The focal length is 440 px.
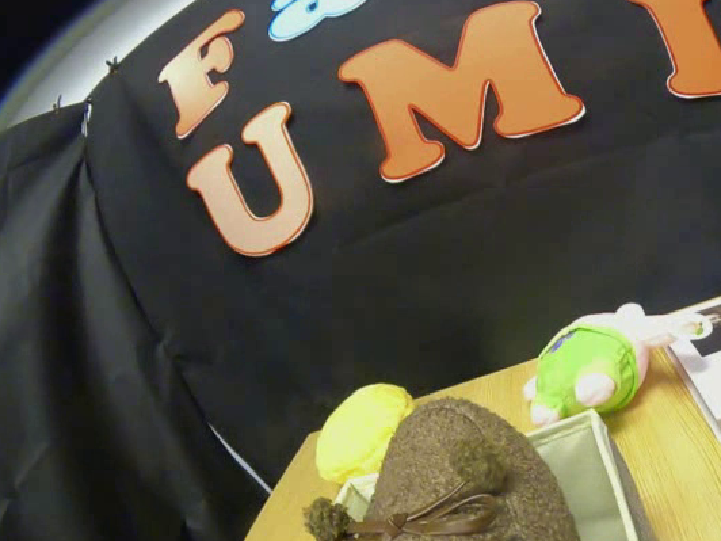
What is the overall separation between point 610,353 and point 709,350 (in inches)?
5.51

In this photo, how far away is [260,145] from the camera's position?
2.834 feet

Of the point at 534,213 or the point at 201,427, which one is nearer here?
the point at 534,213

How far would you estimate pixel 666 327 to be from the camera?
0.380 m

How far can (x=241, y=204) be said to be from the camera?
0.903 m

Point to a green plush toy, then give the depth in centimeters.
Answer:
(590, 365), 39.0 centimeters

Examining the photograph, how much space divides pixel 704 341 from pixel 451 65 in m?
0.653

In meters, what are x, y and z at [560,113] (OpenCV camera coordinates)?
(0.294, -0.318, 0.658)

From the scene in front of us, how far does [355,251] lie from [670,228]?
561 mm

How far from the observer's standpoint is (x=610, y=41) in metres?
0.599

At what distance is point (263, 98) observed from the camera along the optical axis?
2.784 feet

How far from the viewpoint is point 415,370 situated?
84.6cm

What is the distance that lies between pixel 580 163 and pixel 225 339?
2.709 ft

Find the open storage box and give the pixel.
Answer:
[617, 480]

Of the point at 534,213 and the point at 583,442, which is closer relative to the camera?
the point at 583,442

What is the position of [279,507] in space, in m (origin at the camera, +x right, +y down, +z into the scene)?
(-0.177, 0.428, 0.658)

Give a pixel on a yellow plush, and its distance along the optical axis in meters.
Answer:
[363, 429], 0.543 meters

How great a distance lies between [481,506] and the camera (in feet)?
0.380

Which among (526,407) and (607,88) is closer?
(526,407)

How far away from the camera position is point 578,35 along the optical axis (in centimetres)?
61.9
